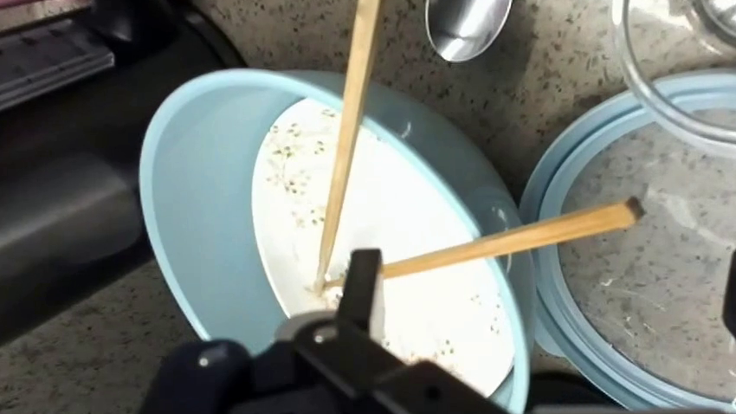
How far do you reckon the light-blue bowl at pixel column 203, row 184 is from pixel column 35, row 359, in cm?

17.7 cm

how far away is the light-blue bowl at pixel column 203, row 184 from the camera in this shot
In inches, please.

13.8 in

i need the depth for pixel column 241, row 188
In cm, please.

36.7 cm

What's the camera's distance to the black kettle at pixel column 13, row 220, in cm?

31.7 cm

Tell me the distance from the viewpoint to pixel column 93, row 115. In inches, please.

13.4 in

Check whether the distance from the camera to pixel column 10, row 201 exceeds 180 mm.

yes

